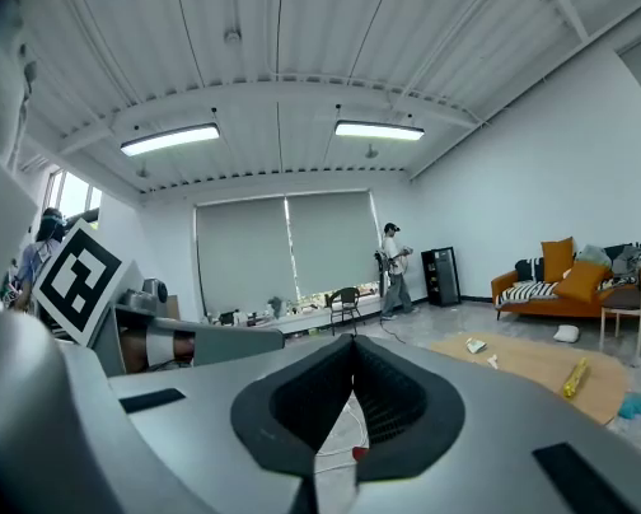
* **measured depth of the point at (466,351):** 0.8 m
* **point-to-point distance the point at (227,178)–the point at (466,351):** 4.0 m
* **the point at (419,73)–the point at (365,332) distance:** 3.4 m
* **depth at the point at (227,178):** 3.3 m
